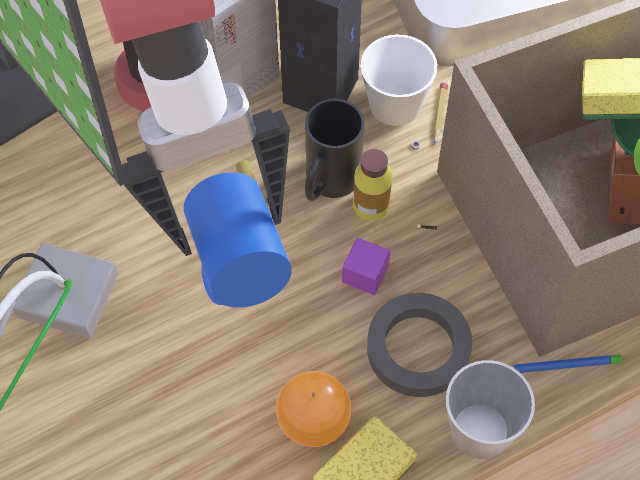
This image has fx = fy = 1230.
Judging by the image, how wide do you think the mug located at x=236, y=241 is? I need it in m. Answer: 0.07m.
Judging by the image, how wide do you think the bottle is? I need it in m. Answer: 0.04m.
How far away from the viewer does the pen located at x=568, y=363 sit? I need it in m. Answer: 1.34m.
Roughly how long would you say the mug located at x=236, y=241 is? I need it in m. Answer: 0.12m.
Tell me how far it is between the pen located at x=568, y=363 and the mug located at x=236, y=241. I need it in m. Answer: 0.46m.
